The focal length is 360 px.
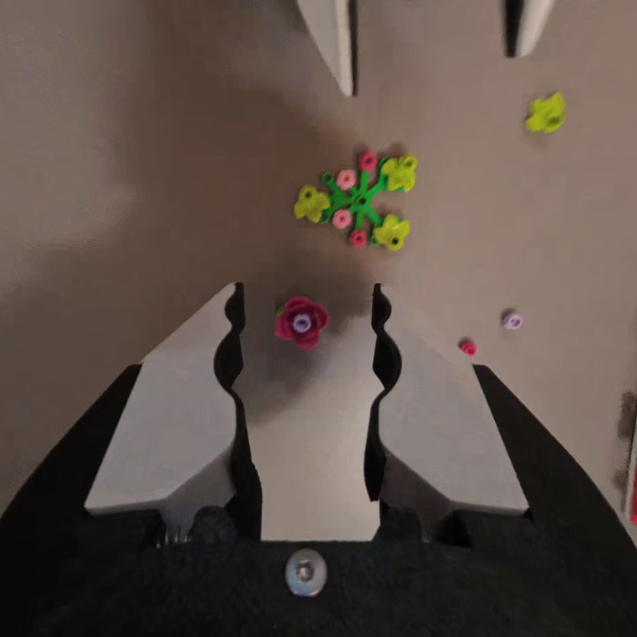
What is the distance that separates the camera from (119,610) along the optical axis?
4.6 centimetres

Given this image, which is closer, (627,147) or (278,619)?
(278,619)

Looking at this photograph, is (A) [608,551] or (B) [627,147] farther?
(B) [627,147]

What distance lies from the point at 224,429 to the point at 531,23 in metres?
0.118

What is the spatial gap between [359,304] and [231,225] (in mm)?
70

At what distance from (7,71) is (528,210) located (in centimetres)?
23.0

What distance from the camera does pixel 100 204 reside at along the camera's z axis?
0.525 feet

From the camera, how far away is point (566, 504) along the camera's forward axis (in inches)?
2.48

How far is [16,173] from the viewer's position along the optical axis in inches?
6.12

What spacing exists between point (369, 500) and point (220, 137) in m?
0.194

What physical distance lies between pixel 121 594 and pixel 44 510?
0.024m

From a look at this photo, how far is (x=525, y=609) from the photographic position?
0.047 m

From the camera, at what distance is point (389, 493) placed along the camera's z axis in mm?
74

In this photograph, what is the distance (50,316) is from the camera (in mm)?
170

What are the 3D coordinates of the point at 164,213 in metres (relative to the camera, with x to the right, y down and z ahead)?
(-0.070, -0.047, 0.162)

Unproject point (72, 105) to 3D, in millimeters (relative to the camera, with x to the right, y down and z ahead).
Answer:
(-104, -89, 150)

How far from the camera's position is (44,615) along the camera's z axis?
0.048 m

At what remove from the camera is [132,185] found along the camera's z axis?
159 mm

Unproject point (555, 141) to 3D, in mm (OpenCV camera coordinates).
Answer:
(103, -77, 162)

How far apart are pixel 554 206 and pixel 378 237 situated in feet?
0.271
